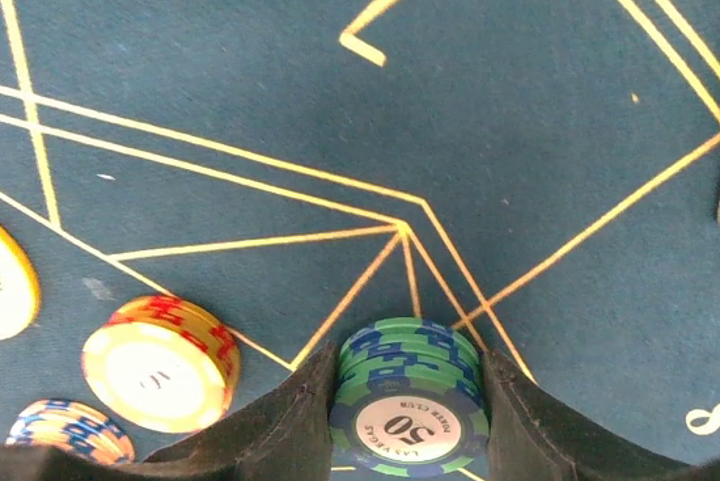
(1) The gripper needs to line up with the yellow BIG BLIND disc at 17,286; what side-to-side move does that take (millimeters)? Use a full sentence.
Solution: Taken left-right from the claw, the yellow BIG BLIND disc at 17,286 is located 114 mm to the left.
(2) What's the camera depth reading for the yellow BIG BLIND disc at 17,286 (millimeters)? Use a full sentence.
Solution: Measured from the camera, the yellow BIG BLIND disc at 17,286 is 147 mm away.
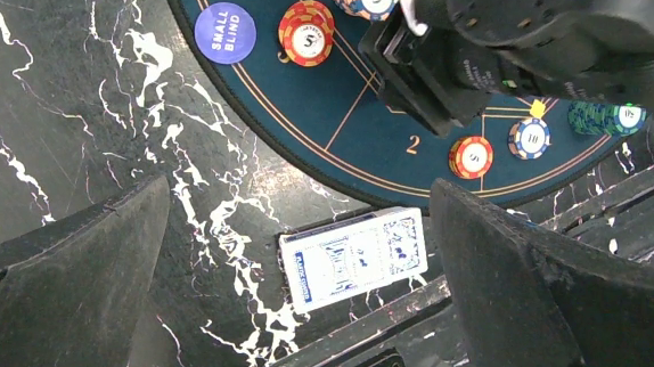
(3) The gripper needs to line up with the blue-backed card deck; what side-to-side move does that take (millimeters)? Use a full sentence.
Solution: Taken left-right from the claw, the blue-backed card deck is located 36 mm to the right.
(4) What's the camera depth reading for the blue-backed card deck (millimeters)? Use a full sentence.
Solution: Measured from the camera, the blue-backed card deck is 388 mm away.
